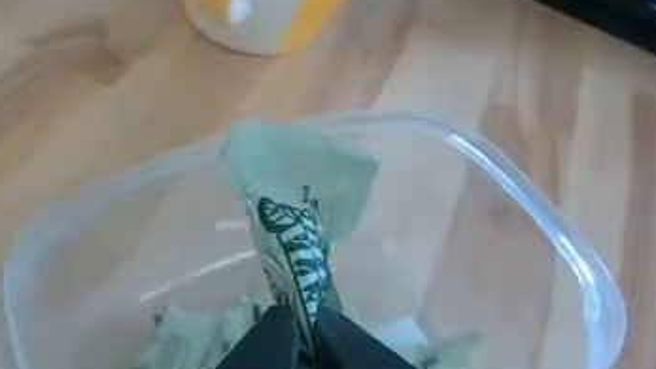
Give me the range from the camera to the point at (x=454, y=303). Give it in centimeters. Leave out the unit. 20.9
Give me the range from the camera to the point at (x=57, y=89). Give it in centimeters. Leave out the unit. 21.6
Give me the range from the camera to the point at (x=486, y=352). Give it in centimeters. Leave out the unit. 20.0
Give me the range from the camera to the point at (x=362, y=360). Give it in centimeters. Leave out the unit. 8.5
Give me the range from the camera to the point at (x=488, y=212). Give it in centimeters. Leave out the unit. 24.4
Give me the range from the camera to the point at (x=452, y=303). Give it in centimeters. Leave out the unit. 20.9
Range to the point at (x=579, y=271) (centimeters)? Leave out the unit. 23.8
